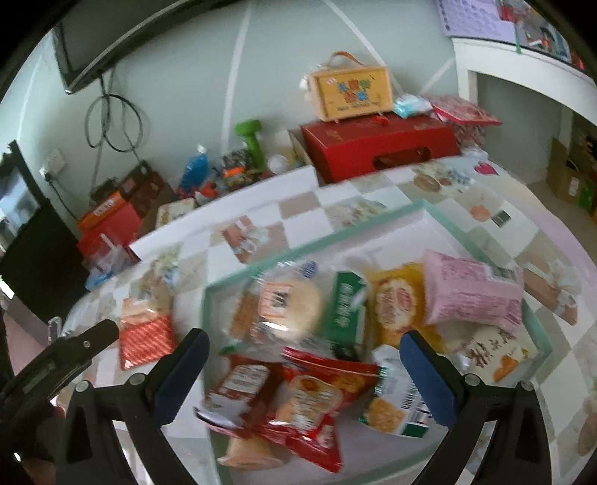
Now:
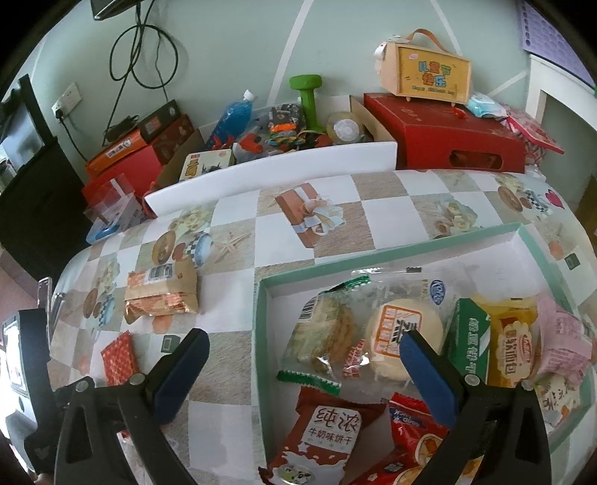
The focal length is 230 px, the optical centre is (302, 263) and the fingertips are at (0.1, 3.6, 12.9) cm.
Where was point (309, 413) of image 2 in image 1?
[232, 370]
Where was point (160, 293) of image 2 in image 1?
[144, 311]
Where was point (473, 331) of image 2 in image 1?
[344, 292]
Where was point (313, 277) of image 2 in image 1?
[241, 280]
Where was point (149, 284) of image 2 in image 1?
[136, 304]
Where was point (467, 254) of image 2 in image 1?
[373, 240]
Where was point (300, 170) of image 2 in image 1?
[241, 206]
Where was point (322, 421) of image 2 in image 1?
[238, 373]
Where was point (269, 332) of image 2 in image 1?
[214, 323]
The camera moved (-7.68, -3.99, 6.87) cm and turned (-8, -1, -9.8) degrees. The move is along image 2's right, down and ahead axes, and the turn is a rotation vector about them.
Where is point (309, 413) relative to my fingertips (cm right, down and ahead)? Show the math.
Same point in image 1: (232, 370)
Lens distortion: too large to triangulate
Depth ~ 12.8 cm
Right of the camera ~ 0.5 cm
Down from the camera ~ 9.9 cm
From the fingertips = (right, down, depth) - fingertips = (0.5, 9.9, 12.8) - (0.1, 3.6, 12.9) = (0.4, 6.3, -0.1) cm
Between the fingers? no
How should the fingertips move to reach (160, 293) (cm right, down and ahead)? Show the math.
Same point in image 1: (144, 311)
Lens distortion: noticeable, but triangulation still works here
Without the rotation = (144, 311) rotated by (8, 1, 9.8) degrees = (148, 252)
Disparity in y = 252 - 293 = -41 px
Pixels from centre = 252 - 263 = -11 px
Depth = (focal length * move down - pixels from centre * move ahead) / disparity = (230 * (-3.99) - (-11) * 6.87) / (-41) = (-917.7 - (-75.57)) / (-41) = -842.13 / (-41) = 20.5 cm
Right of the camera ~ -14.8 cm
Down from the camera ~ 3.2 cm
From the fingertips = (right, down, depth) - fingertips = (-14.8, 3.2, 20.5) - (0.1, 3.6, 12.9) = (-14.9, -0.4, 7.6) cm
Between the fingers? no
